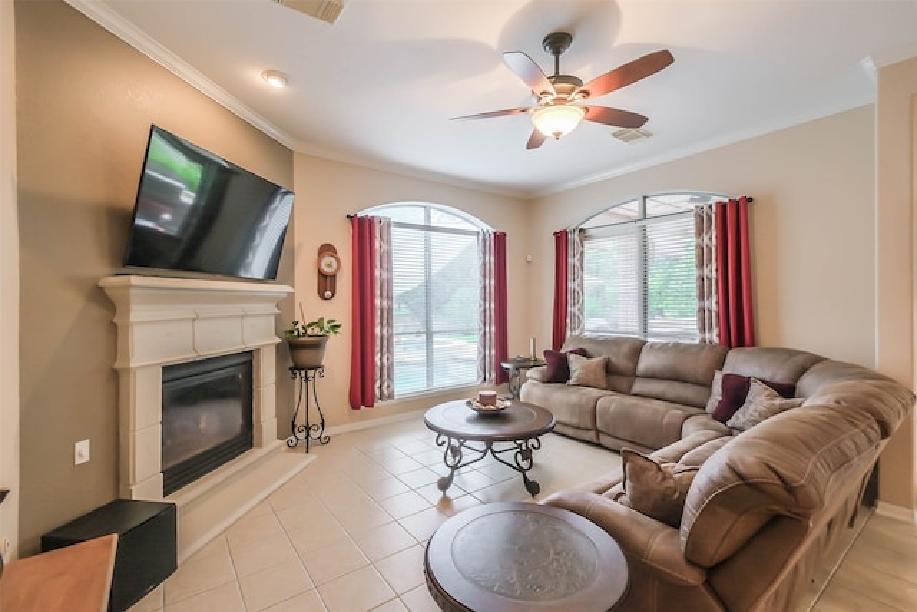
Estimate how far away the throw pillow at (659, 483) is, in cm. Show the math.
Edges: (620, 452), (696, 473)
Real span ≈ 29.9 cm
Span in pixels = √((696 - 620)² + (473 - 452)²) = 79 px
Focal length ≈ 400 px
Depth = focal length × real span / span in pixels = 400 × 29.9 / 79 = 151.4 cm
